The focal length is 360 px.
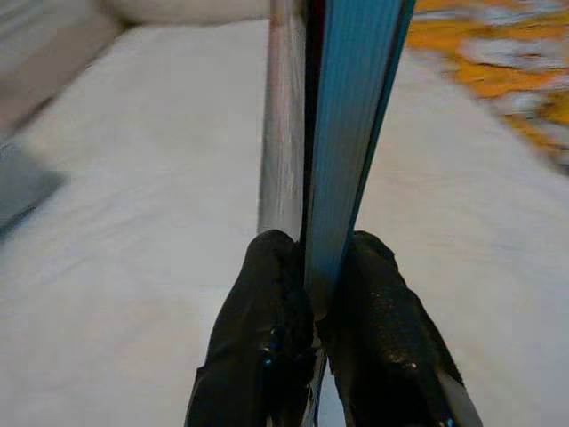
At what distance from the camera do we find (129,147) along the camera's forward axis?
1.700 ft

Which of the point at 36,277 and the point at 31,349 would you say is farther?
the point at 36,277

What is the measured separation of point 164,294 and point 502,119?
519 mm

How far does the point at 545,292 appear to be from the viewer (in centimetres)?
31.3

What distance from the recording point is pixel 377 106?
2.23 inches

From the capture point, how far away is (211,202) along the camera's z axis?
413 millimetres

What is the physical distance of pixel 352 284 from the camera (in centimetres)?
7.1

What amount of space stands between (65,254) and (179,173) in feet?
0.523

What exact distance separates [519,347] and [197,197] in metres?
0.339

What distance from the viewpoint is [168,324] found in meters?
0.299

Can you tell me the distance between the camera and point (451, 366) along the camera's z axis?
60 millimetres

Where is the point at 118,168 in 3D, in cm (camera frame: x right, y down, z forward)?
(-21.5, -5.7, 47.4)

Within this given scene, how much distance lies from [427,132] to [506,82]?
219 mm

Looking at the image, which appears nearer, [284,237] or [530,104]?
[284,237]

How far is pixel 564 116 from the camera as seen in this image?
0.491 m

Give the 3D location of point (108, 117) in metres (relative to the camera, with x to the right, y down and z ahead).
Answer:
(-0.290, -0.156, 0.598)

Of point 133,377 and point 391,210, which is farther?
point 391,210
